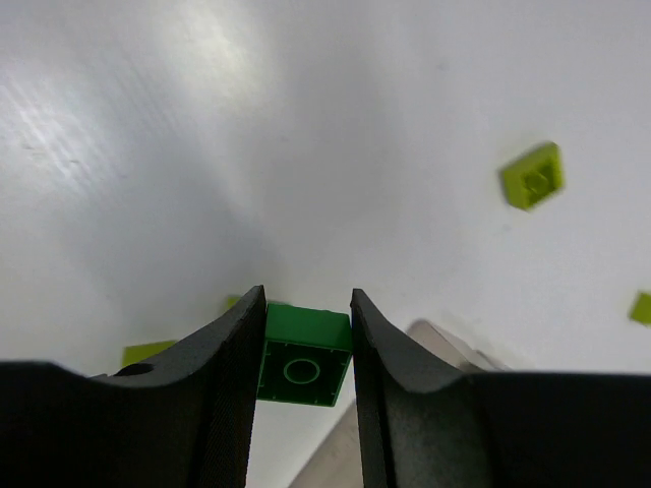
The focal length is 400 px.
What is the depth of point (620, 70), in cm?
30.7
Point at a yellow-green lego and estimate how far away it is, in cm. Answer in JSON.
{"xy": [532, 178], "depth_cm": 29.5}
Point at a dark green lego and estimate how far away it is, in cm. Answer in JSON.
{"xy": [308, 343], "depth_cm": 13.0}
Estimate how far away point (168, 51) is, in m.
0.207
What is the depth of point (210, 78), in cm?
21.8
